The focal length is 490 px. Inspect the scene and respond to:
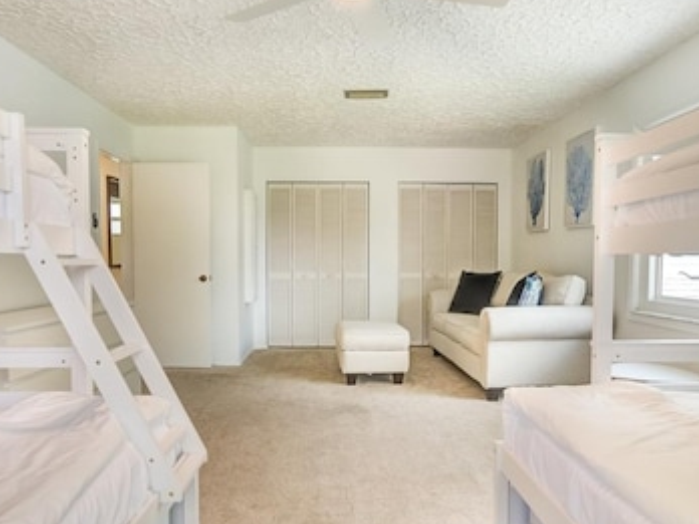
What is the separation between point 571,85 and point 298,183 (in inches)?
118

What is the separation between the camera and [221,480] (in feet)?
7.35

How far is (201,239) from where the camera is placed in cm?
467

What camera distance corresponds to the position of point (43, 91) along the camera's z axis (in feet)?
10.6

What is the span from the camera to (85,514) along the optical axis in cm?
102

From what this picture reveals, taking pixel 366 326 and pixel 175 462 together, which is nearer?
pixel 175 462

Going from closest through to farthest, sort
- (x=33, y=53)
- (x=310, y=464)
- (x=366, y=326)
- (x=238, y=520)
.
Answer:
(x=238, y=520) < (x=310, y=464) < (x=33, y=53) < (x=366, y=326)

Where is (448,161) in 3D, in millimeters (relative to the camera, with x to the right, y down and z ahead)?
(1141, -1128, 5675)

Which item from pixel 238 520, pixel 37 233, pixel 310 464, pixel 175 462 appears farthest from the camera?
pixel 310 464

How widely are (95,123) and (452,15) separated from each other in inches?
114

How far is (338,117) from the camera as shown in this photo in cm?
449

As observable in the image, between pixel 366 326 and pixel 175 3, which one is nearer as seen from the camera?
pixel 175 3

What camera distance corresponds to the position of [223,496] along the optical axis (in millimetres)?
2085

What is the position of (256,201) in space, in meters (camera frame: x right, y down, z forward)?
(-1.04, -0.65, 5.51)

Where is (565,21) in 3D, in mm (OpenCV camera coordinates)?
(1132, -1251, 2633)

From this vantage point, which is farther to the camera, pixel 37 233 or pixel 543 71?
pixel 543 71

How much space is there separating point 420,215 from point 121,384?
4.65 meters

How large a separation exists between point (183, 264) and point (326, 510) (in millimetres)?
3250

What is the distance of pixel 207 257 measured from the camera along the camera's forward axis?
15.4 feet

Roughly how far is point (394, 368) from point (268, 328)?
2.15m

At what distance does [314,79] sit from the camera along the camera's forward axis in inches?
139

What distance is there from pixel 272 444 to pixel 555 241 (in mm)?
3265

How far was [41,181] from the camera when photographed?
4.77 feet
